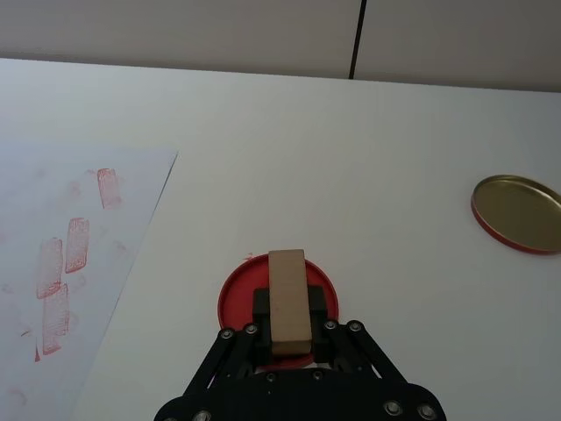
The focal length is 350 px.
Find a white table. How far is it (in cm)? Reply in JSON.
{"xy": [264, 132], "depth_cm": 27.9}
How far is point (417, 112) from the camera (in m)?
0.292
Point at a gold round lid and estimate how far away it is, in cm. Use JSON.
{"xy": [516, 203], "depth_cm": 23.2}
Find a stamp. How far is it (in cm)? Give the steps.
Position in the image: (289, 301)
Endpoints: (285, 250), (292, 355)
Size in pixels = √((292 - 285)² + (355 - 250)²) = 105 px
True size ≈ 4.9 cm
Distance from the camera = focal length × true size / size in pixels = 350 × 4.9 / 105 = 16.3 cm
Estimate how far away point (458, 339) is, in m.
0.180
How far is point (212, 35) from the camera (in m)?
0.327
